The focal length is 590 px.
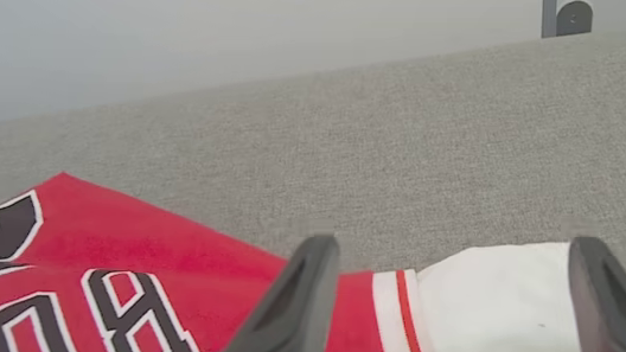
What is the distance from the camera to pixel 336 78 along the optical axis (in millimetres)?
431

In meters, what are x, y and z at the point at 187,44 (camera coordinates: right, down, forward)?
(-0.121, -0.132, 0.626)

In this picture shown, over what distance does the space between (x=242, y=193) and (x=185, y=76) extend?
334mm

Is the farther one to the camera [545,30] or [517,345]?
[545,30]

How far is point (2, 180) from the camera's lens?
0.421m

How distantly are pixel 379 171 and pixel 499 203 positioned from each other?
0.237 feet

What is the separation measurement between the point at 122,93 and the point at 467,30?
14.41 inches

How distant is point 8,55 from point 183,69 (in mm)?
161

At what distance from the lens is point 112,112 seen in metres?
0.462

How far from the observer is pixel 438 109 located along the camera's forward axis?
37.0cm

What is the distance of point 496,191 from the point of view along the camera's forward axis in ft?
1.009

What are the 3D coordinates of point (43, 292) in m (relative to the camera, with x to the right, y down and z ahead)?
(-0.095, 0.042, 0.240)

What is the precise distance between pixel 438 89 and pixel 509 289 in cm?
19.1

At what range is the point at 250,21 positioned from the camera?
605 millimetres

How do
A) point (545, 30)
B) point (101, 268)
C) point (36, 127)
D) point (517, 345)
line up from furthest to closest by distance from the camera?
point (545, 30)
point (36, 127)
point (101, 268)
point (517, 345)

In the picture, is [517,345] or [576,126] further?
[576,126]

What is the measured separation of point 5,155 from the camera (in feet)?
1.474

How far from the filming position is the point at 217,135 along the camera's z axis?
401 millimetres

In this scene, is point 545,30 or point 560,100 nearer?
point 560,100

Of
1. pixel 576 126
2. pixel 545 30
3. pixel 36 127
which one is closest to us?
pixel 576 126

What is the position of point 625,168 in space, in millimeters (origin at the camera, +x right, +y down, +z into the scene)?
(172, -3, 300)

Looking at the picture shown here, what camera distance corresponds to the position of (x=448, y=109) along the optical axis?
368 mm

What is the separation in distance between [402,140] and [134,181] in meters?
0.160
